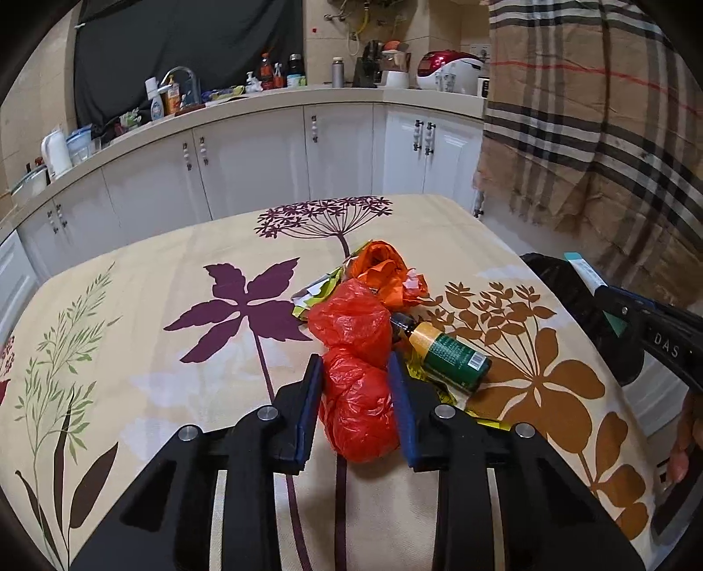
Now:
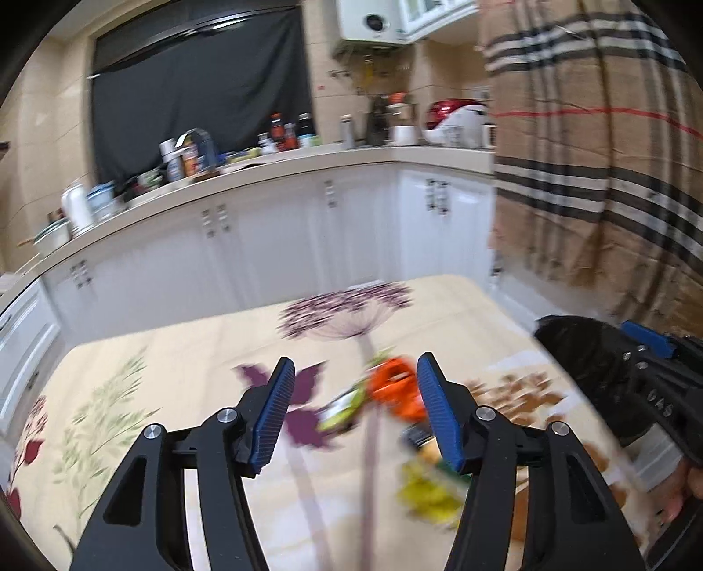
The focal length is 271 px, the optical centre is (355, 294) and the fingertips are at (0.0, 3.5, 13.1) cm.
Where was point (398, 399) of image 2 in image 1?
[380, 285]
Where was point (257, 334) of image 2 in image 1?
[230, 236]
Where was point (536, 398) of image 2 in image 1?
[527, 308]
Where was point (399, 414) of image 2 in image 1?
[378, 299]
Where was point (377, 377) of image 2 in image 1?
[355, 261]
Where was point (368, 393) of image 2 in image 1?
[345, 279]
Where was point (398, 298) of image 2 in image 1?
[379, 207]
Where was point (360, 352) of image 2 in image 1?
[337, 249]
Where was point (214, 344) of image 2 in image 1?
[184, 249]
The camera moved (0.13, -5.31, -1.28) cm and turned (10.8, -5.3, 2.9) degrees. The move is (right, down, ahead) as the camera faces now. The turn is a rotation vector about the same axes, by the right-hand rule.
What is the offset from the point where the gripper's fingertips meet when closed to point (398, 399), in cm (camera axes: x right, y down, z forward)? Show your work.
In image 1: (380, 285)
Lens distortion: too large to triangulate
Depth ≈ 19.2 cm
Right of the camera ≈ 3.3 cm
Down from the camera ≈ 7.9 cm
Offset = (right, down, depth) - fingertips = (3.3, 7.9, 19.2) - (0.0, 3.5, 13.1) = (3.3, 4.4, 6.1) cm
Between the fingers? no
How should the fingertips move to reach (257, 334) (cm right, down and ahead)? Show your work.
In image 1: (230, 236)
Lens distortion: too large to triangulate
Depth ≈ 31.5 cm
Right of the camera ≈ -12.1 cm
Down from the camera ≈ 4.8 cm
Offset = (right, down, depth) - fingertips = (-12.1, 4.8, 31.5) - (0.0, 3.5, 13.1) = (-12.1, 1.3, 18.4) cm
Between the fingers? no
